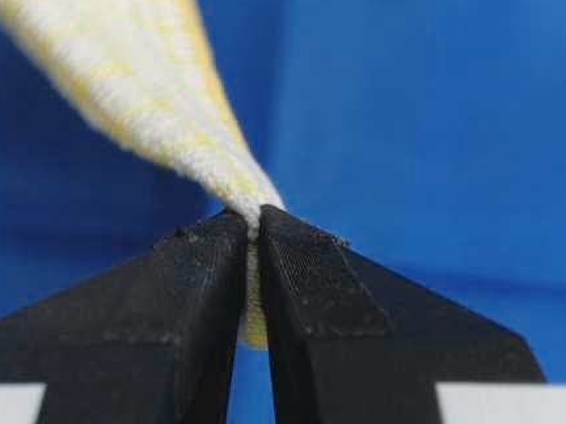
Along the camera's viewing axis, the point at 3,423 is 7.4 cm out.
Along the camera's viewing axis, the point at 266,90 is 31.9 cm out.
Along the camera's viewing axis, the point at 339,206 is 32.2 cm out.
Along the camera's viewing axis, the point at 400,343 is 9.3 cm out.
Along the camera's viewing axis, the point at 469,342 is 9.2 cm out.
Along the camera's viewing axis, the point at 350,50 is 32.9 cm out.
